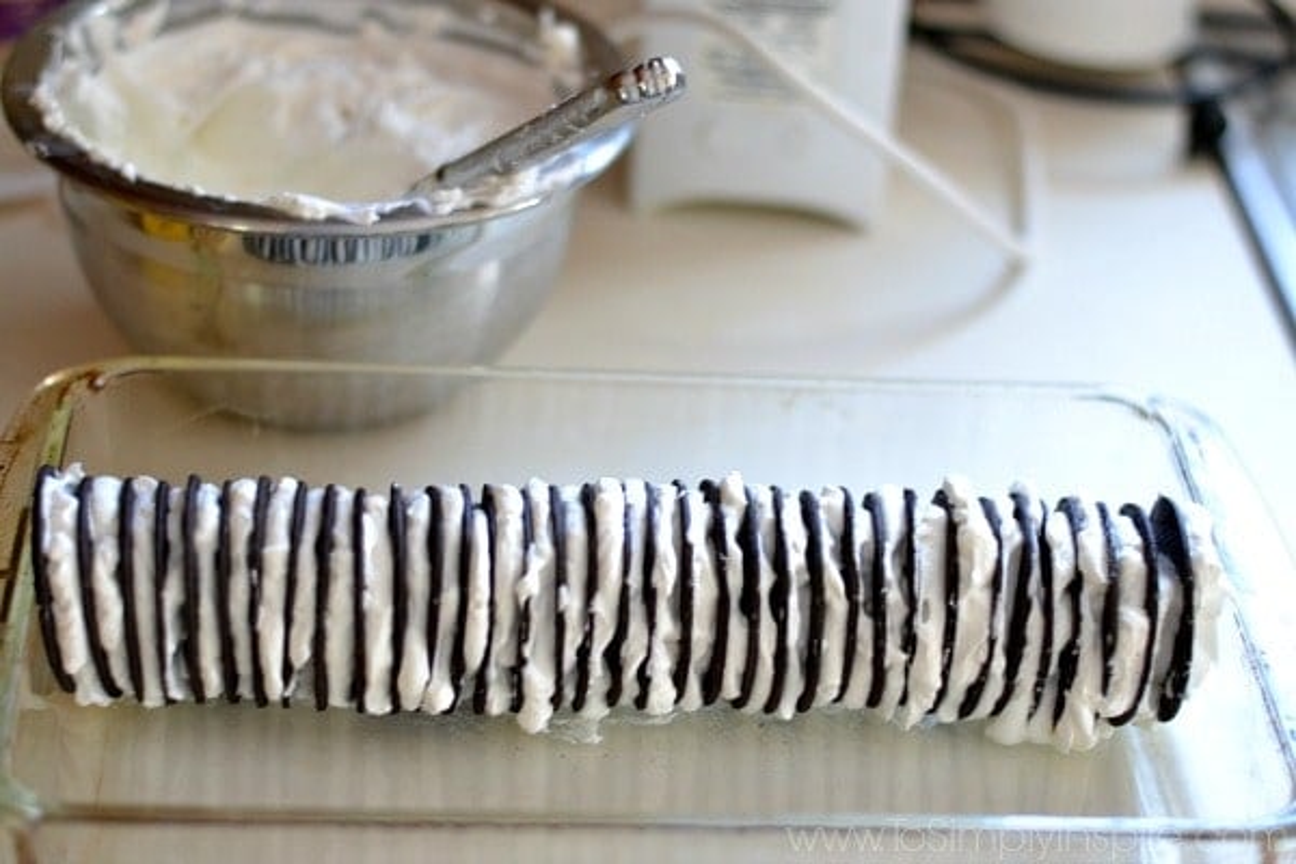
How far away does the metal spoon sit from the point where this was shot? Answer in inches. Round it. Format: JSON

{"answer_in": 32}

The cookie log in dish — real length? Answer in inches. Round it. Format: JSON

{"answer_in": 13}

Not the pixel distance, the real one: how far is the metal spoon near (567, 124) from the cookie log in dish near (629, 597)? Answer in inches. Round it. Format: JSON

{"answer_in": 6}

Confirm or deny: the cookie log in dish is wider than 4 inches. Format: JSON

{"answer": false}

